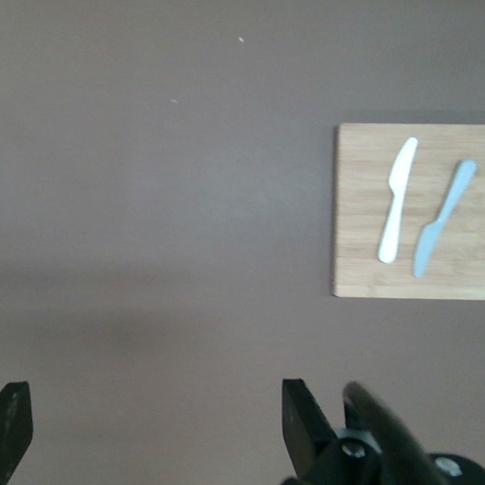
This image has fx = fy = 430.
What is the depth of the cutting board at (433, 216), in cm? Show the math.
Real size ≈ 23.9 cm
Endpoints: (433, 298), (434, 124)
Apparent size = √((434 − 433)² + (298 − 124)²) = 174 px
Depth = focal length × real size ÷ apparent size = 430 × 23.9 ÷ 174 = 59.1 cm
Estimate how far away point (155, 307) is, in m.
0.606
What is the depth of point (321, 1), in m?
0.588
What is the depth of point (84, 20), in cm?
60.0
